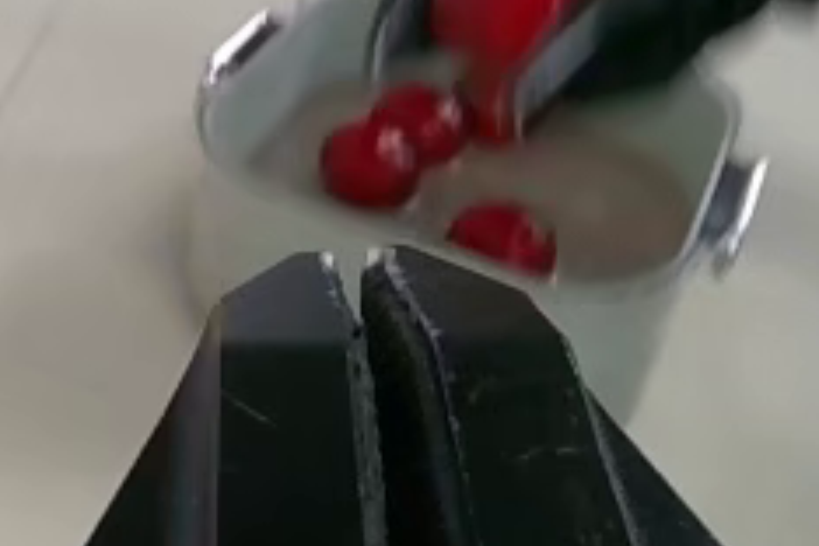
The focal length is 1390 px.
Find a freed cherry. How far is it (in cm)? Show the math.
Position in the image: (425, 113)
Edge pixels: (392, 90), (461, 150)
Size in pixels = sqrt((461 - 392)^2 + (150 - 90)^2) = 91 px
Real size ≈ 2.9 cm
Distance from the camera = focal length * real size / size in pixels = 1390 * 2.9 / 91 = 44.3 cm
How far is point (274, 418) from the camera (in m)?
0.071
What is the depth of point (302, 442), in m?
0.069
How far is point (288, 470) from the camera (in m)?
0.068
